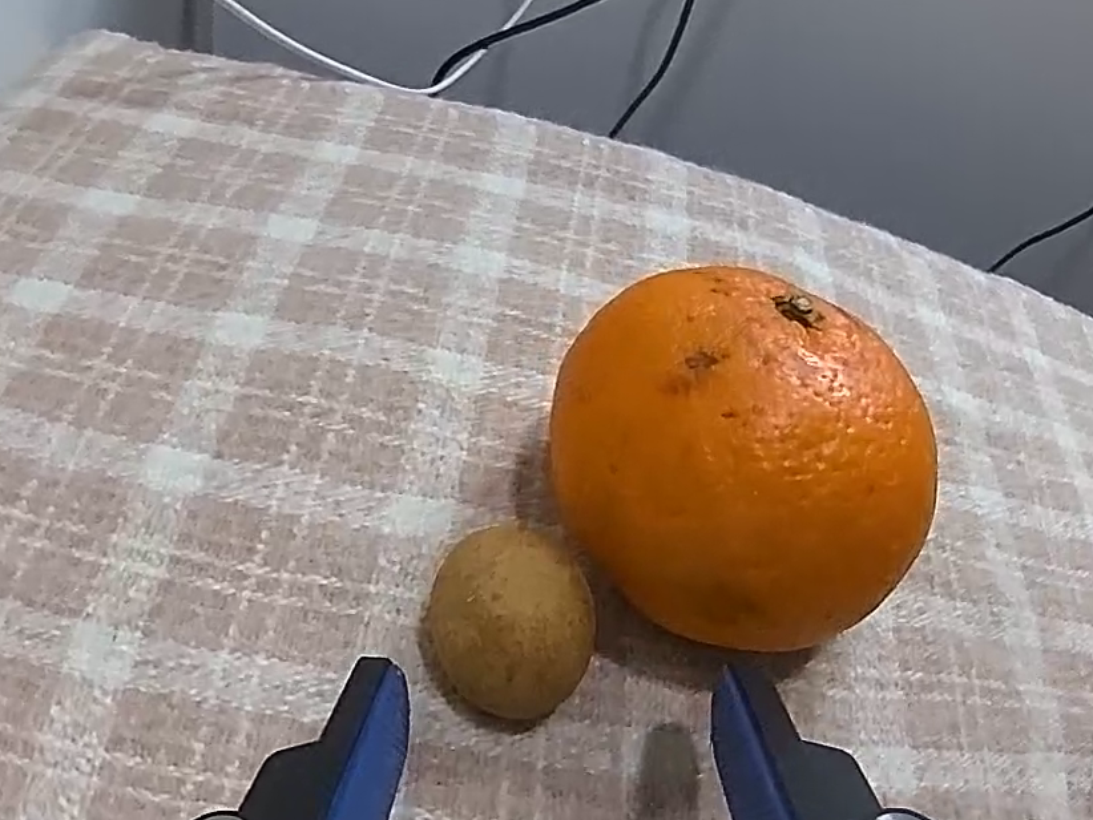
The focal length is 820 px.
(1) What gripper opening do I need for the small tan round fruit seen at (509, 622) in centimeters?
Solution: about 2.7 cm
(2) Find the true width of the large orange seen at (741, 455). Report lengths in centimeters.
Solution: about 7.0 cm
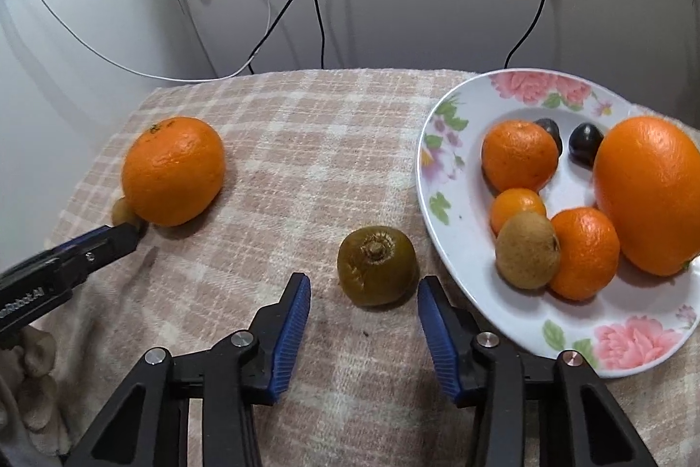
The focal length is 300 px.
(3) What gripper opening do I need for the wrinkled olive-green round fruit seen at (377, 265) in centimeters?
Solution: about 3.2 cm
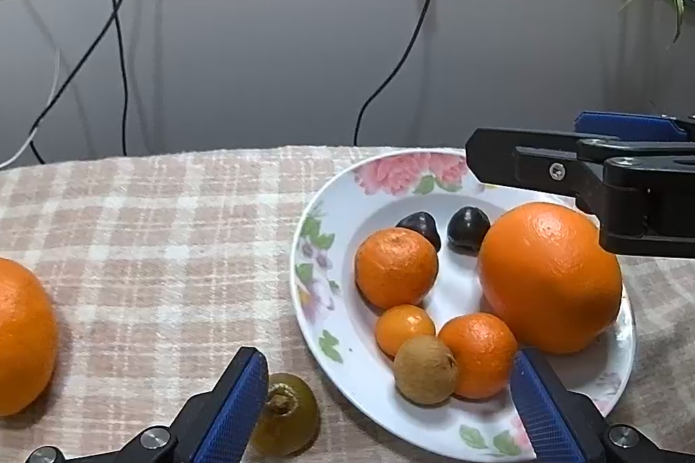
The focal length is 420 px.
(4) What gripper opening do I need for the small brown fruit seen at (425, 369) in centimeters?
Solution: about 2.4 cm
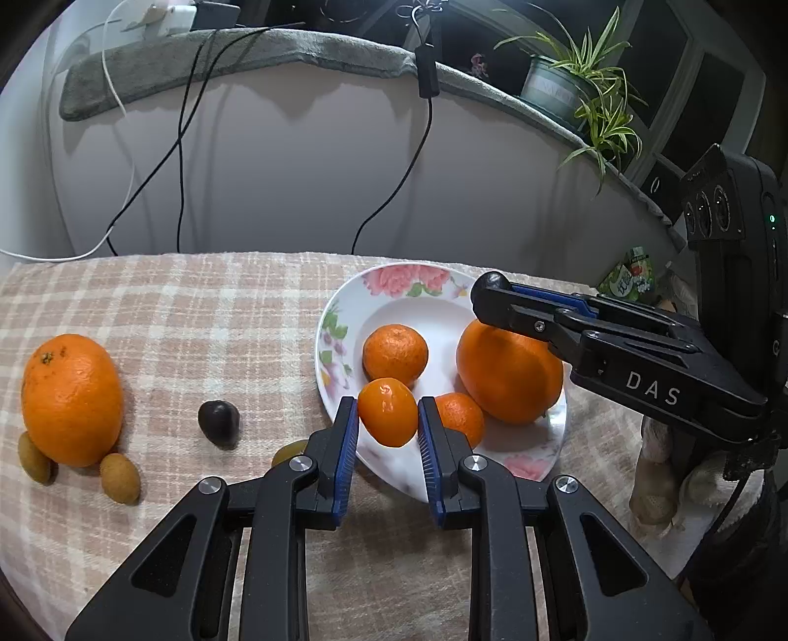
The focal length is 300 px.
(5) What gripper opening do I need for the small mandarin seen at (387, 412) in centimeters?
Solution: about 2.2 cm
